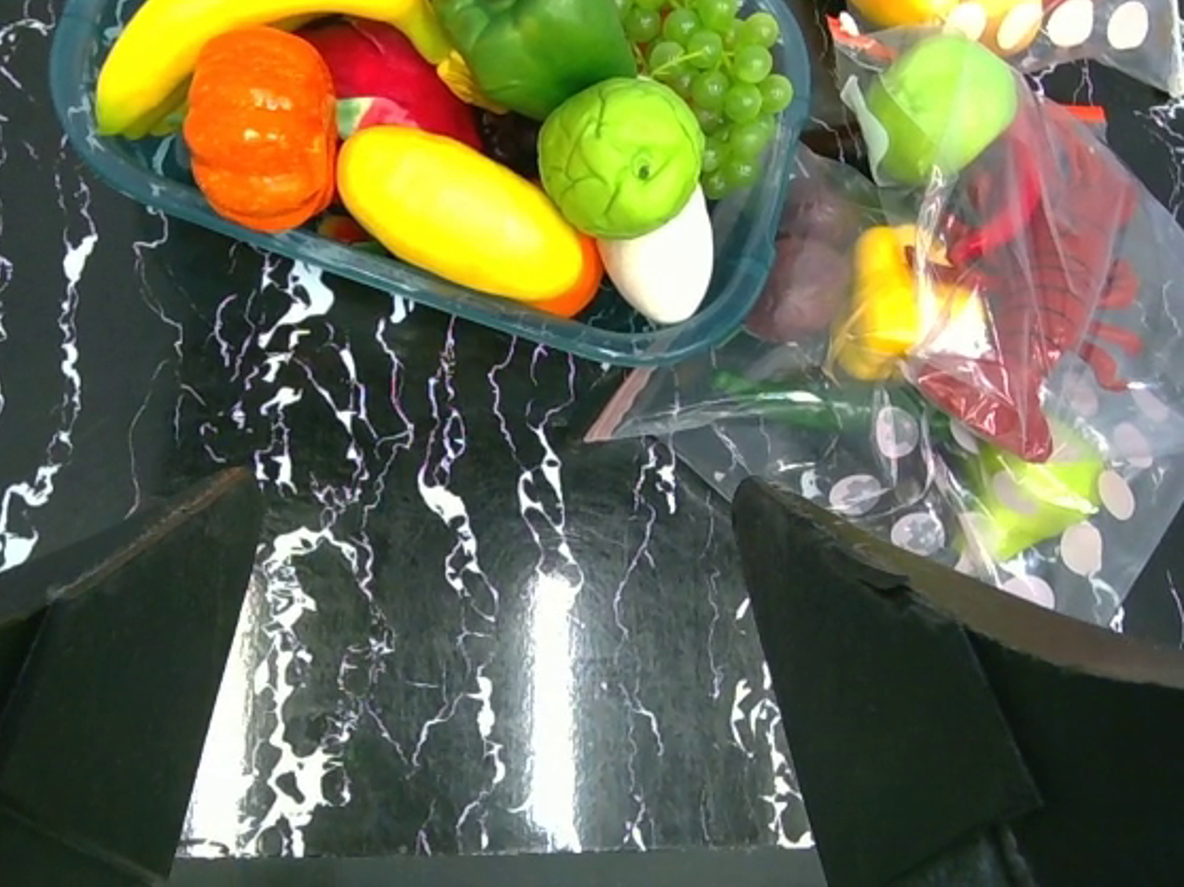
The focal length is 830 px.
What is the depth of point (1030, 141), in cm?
46.1
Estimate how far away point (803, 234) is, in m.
0.468
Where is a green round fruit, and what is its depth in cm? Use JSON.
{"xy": [620, 145], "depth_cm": 32.0}
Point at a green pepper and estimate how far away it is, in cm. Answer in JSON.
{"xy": [520, 1], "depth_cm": 33.0}
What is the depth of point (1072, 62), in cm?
58.3
